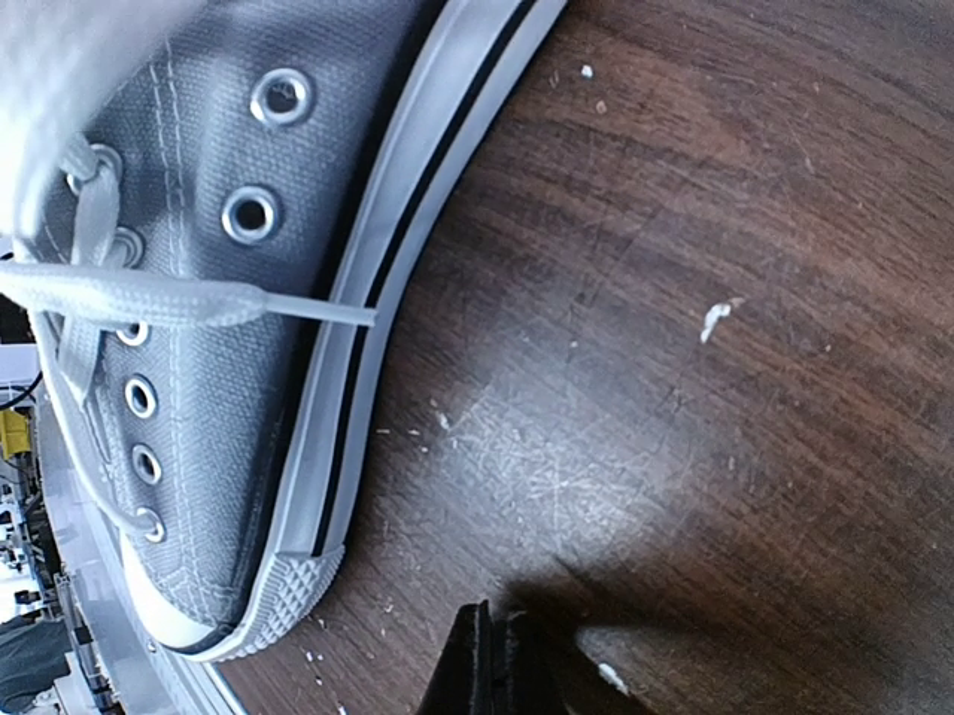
Compared with the jaws, the grey shoe is off to the left.
To point right at the grey shoe, the image-frame shift for the gripper is up.
